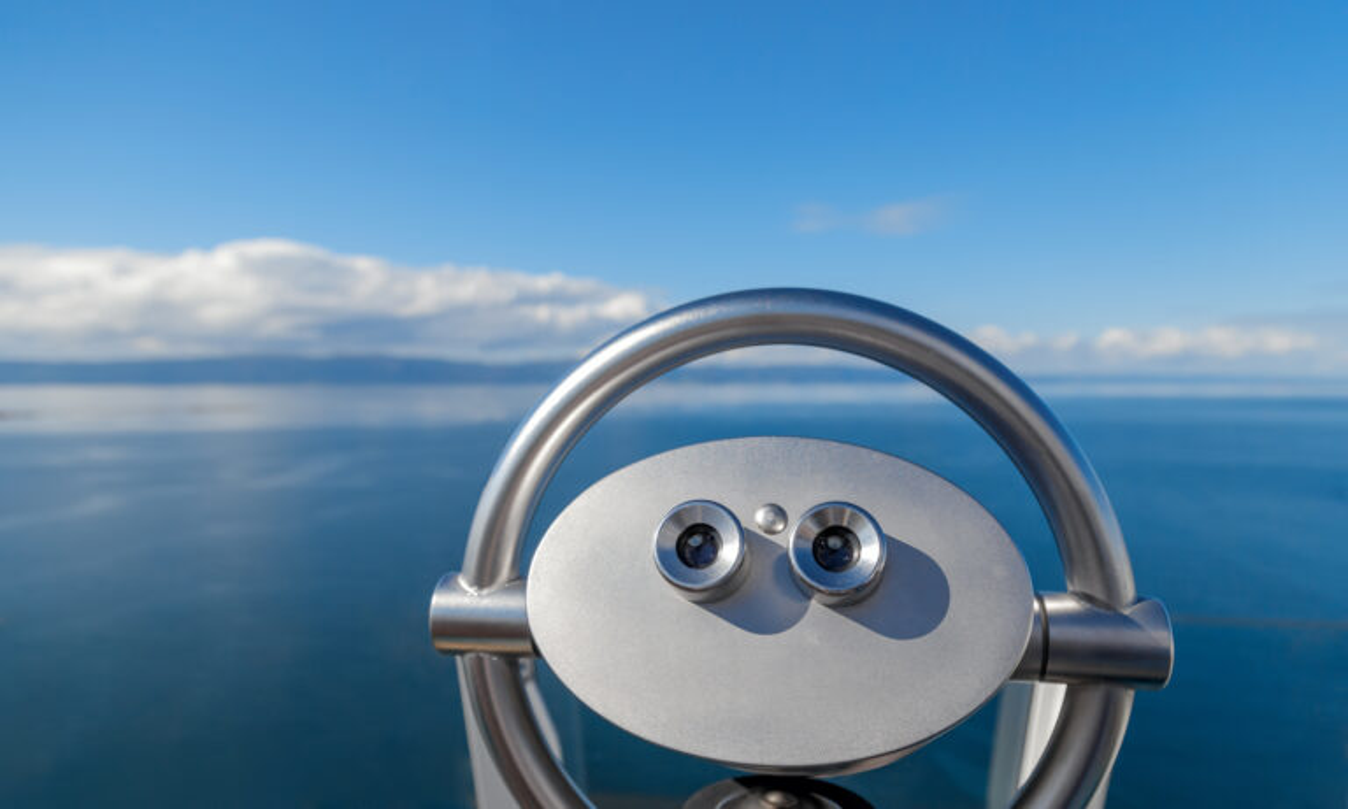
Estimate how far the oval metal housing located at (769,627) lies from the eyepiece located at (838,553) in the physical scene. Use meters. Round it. 0.05 meters
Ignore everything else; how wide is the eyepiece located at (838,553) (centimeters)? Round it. 4 centimeters
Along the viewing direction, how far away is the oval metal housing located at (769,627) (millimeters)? 417 millimeters
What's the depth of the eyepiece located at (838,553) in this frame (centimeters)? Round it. 43 centimeters
